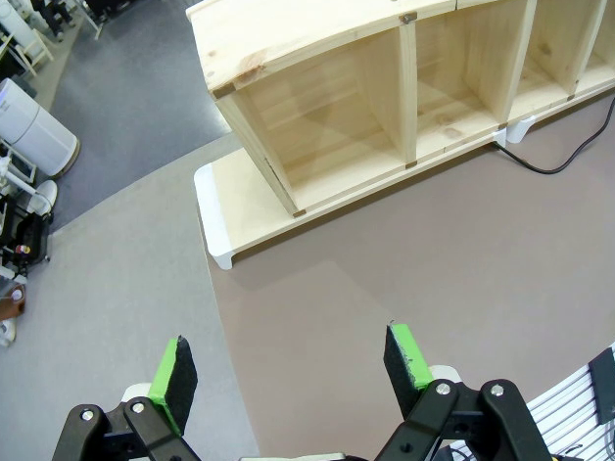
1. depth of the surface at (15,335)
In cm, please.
152.6
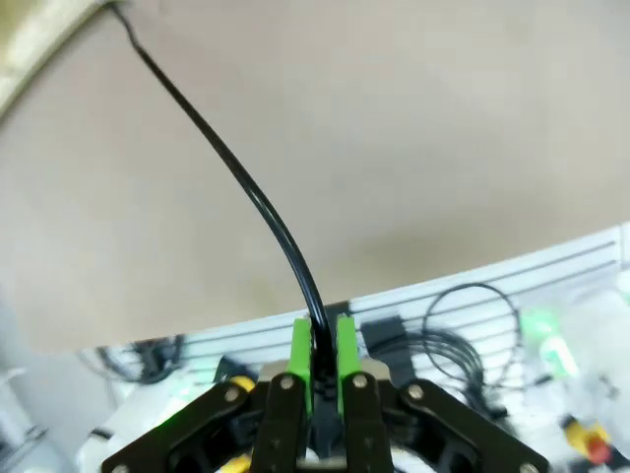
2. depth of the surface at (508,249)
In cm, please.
29.7
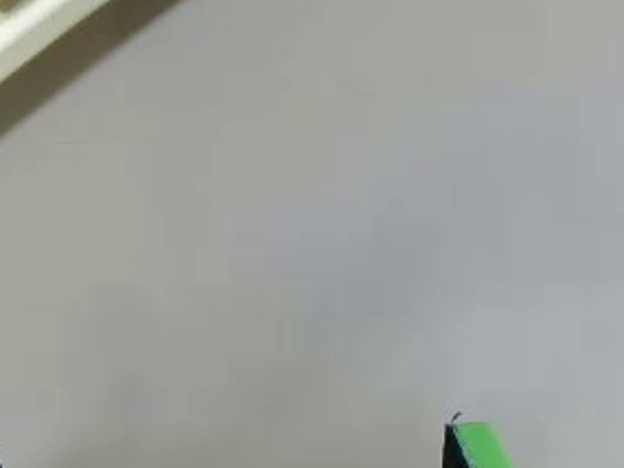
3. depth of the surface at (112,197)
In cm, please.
24.8
